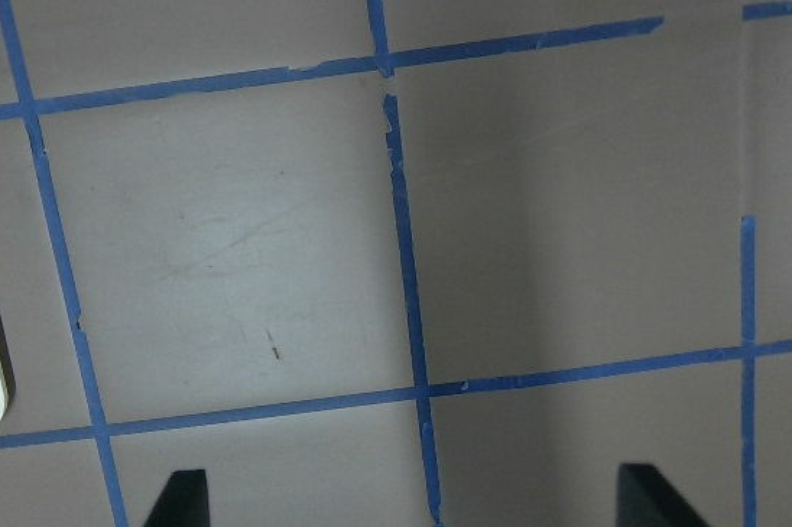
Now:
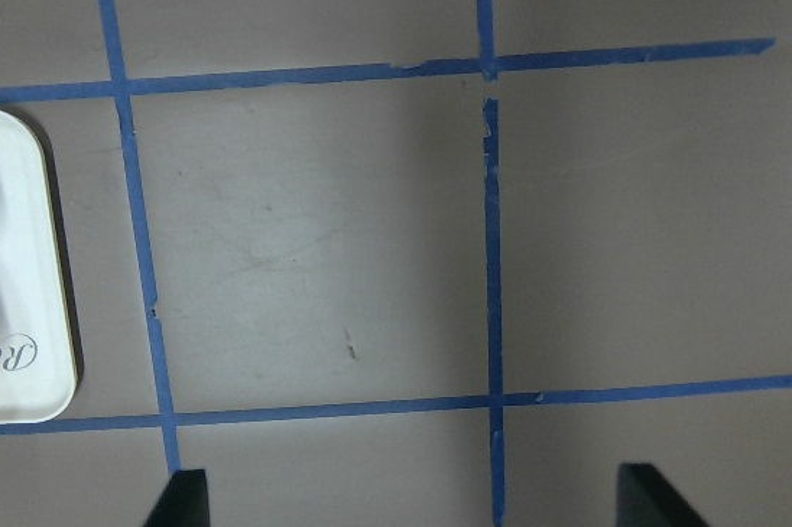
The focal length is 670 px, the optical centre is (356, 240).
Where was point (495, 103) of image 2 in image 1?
[393, 99]
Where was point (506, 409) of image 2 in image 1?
[432, 400]
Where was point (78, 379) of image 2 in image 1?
[9, 395]
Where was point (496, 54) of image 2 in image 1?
[390, 51]
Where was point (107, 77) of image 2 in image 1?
[15, 99]
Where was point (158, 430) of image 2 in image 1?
[92, 442]
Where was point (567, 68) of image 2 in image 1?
[460, 61]
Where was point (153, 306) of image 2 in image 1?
[78, 320]
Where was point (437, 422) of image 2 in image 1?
[366, 417]
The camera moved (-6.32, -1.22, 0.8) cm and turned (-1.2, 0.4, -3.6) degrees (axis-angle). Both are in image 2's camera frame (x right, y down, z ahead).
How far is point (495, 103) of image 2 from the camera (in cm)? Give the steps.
Match in image 1: (393, 99)
Lens distortion: small
Without the rotation = (393, 99) rotated by (1.2, -0.4, 3.6) degrees = (398, 87)
Parallax in x = 398 - 495 = -97 px
Pixels from centre = 398 - 356 = 42 px
Depth = (focal length × move right - pixels from centre × move ahead) / parallax = (670 × (-6.32) - 42 × 0.8) / (-97) = (-4234.4 - 33.6) / (-97) = -4268 / (-97) = 44.0 cm
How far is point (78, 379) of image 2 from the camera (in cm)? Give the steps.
Match in image 1: (9, 395)
Lens distortion: small
Without the rotation = (9, 395) rotated by (1.2, -0.4, 3.6) degrees = (-4, 359)
Parallax in x = -4 - 78 = -82 px
Pixels from centre = -4 - 356 = -360 px
Depth = (focal length × move right - pixels from centre × move ahead) / parallax = (670 × (-6.32) - (-360) × 0.8) / (-82) = (-4234.4 - (-288)) / (-82) = -3946.4 / (-82) = 48.1 cm
